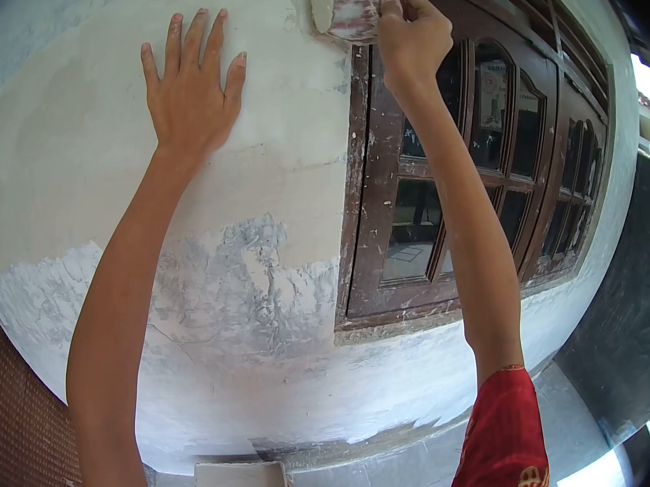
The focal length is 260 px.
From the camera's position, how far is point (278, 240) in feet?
1.080

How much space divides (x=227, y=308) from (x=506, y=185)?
560mm

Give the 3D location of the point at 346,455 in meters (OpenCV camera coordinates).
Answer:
(0.129, 1.014, 0.941)

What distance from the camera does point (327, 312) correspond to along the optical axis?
0.408 meters

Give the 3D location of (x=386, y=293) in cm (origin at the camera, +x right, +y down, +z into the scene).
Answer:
(11.3, 9.0, 46.4)

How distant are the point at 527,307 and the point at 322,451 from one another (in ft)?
3.145

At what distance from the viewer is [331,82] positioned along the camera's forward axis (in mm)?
250

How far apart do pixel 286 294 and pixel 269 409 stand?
0.387 meters

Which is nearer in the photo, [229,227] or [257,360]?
[229,227]

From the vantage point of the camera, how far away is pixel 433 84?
171 mm

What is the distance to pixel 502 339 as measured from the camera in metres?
0.184

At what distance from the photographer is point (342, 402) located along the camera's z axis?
23.22 inches

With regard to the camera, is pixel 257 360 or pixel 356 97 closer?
pixel 356 97

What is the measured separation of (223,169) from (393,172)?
231 millimetres

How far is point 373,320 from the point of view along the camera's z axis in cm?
48.8

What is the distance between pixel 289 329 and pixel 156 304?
218mm

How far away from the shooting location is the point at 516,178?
16.61 inches

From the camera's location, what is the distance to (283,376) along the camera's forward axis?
46.7cm

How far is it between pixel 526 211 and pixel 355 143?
47.5 centimetres

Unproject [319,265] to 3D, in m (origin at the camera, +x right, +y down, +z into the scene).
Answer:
(-0.007, 0.031, 0.362)
